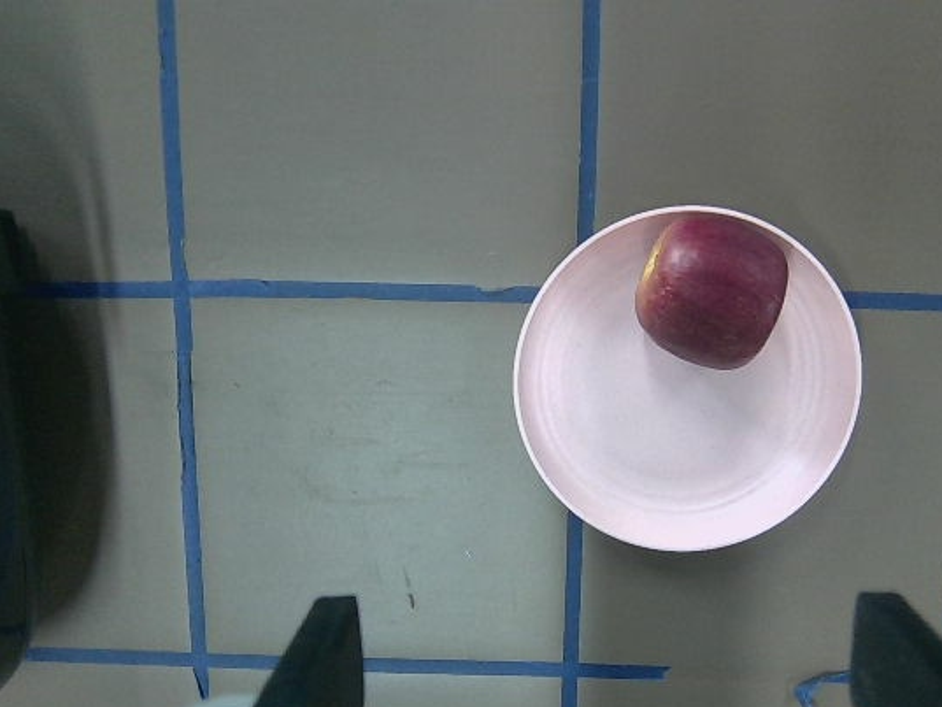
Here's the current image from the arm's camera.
- depth reading for the plate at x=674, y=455: 19.4 inches
- sideways offset of the plate from fingertips: 2.3 inches right
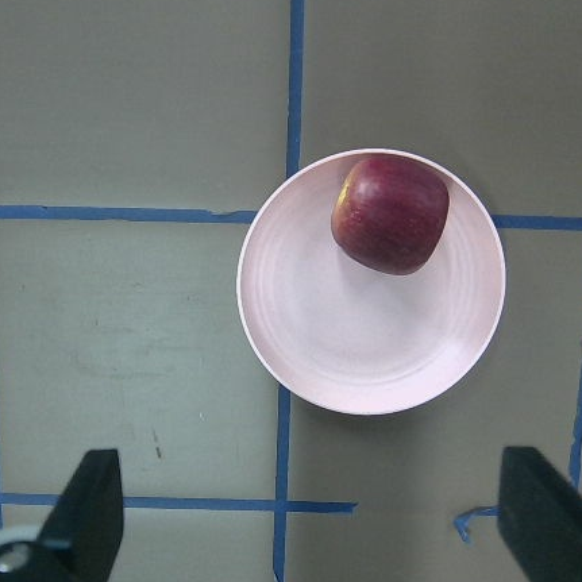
- depth reading for the plate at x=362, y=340: 19.4 inches
- sideways offset of the plate from fingertips: 2.3 inches right
